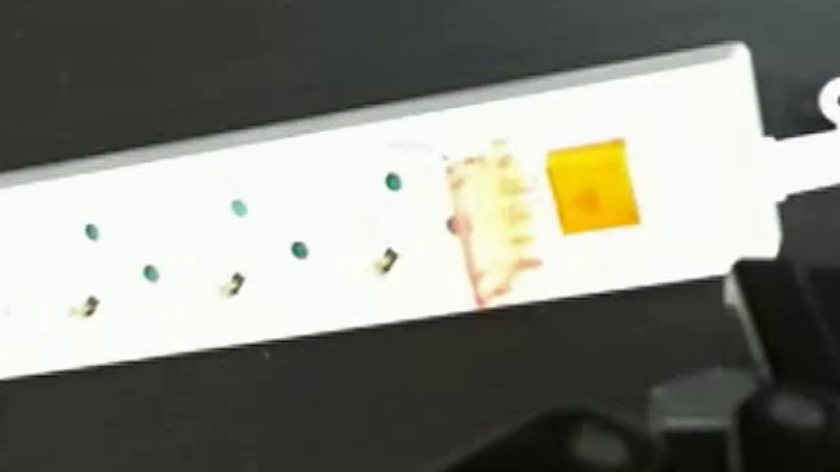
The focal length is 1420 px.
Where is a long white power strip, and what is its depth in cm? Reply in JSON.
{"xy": [548, 186], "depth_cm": 34.0}
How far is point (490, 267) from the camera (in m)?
0.35
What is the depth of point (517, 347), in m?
0.39
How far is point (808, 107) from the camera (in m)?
0.36
